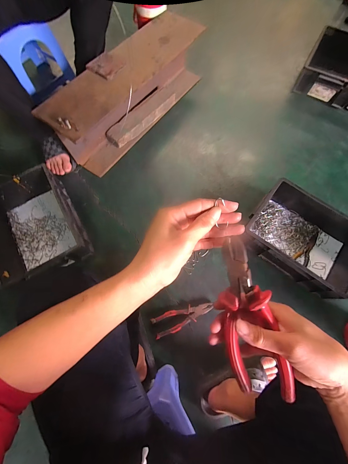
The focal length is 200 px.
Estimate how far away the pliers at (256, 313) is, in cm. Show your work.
Edge pixels: (239, 237), (285, 401)
Actual size across the view ≈ 19.3 cm
Size in the image = √((285 - 239)² + (401 - 237)²) = 170 px
Distance = focal length × actual size / size in the image = 200 × 19.3 / 170 = 22.7 cm
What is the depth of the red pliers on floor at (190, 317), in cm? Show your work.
Edge pixels: (154, 323), (211, 302)
Actual size across the view ≈ 19.0 cm
Size in the image = √((211 - 154)² + (323 - 302)²) = 61 px
Distance = focal length × actual size / size in the image = 200 × 19.0 / 61 = 62.3 cm
